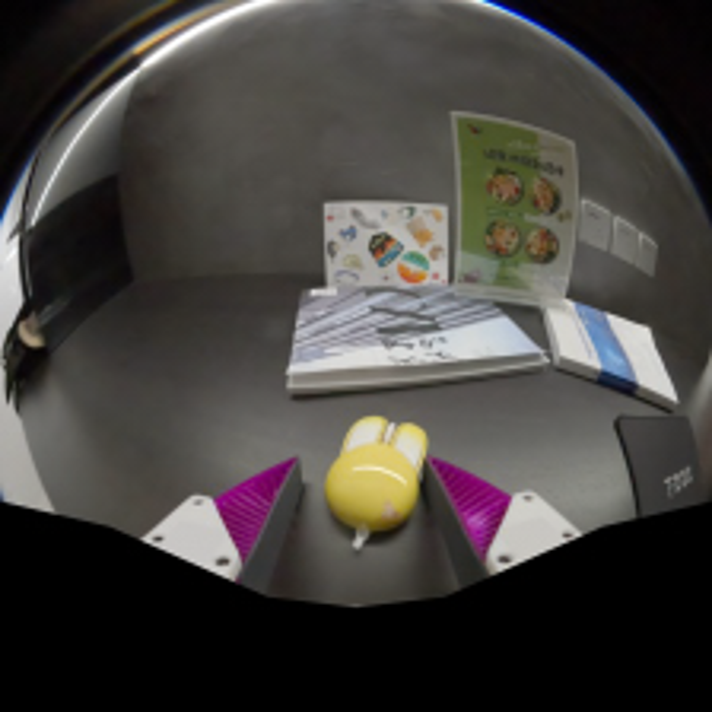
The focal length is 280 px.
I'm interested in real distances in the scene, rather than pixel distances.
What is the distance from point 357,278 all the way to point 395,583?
433 mm

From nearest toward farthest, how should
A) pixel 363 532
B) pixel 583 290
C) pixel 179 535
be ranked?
pixel 179 535 < pixel 363 532 < pixel 583 290

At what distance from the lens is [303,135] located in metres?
0.381

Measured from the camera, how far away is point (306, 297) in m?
0.426

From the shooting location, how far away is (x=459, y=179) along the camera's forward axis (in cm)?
32.8

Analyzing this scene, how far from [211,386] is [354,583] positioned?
242mm

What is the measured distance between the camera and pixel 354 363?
0.899 feet

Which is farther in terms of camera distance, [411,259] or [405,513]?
[411,259]

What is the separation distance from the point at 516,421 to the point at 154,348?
48.1 cm

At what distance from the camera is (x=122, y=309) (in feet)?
1.561

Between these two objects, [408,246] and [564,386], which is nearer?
[564,386]

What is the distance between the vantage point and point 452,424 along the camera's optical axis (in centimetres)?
23.4

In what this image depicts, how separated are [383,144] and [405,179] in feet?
0.254

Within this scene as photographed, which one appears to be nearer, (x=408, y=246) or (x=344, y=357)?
(x=344, y=357)

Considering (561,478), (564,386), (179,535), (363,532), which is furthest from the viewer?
(564,386)

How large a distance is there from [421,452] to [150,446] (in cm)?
24.6

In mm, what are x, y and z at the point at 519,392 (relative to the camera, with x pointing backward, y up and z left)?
(-262, -40, -176)

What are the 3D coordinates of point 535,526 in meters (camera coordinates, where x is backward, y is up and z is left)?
(-0.068, -0.061, -0.064)

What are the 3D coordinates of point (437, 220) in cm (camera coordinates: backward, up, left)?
(-42.4, 23.0, -13.8)

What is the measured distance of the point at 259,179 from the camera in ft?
1.454

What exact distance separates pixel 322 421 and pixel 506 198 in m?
0.398

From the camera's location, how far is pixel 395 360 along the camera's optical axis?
0.286 metres

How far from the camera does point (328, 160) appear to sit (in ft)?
1.336
